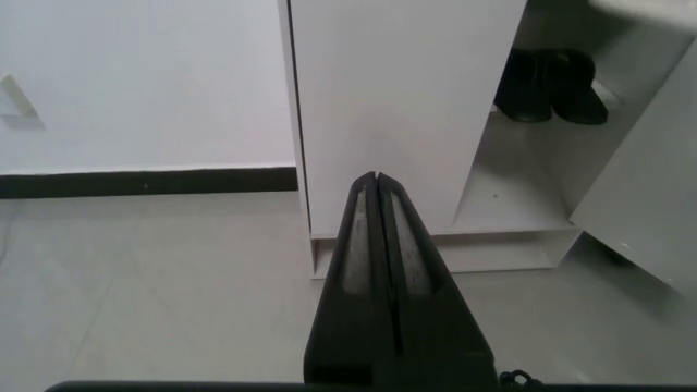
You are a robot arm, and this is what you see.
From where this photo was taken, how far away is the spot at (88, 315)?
about 75.0cm
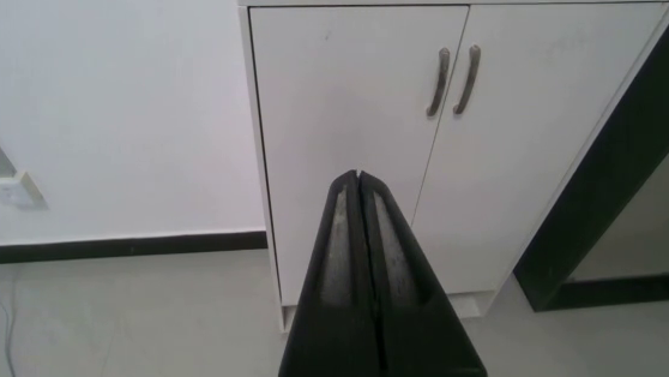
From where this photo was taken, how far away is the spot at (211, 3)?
about 74.7cm
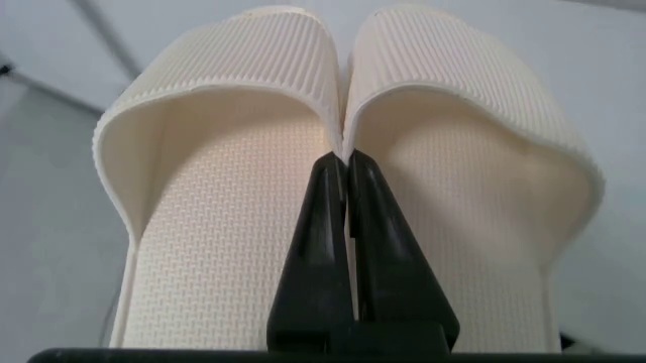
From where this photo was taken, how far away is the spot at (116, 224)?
about 134.4cm
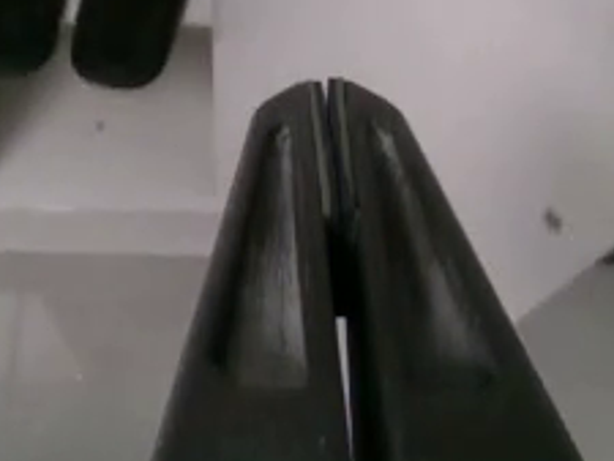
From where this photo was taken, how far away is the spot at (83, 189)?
about 99.3cm
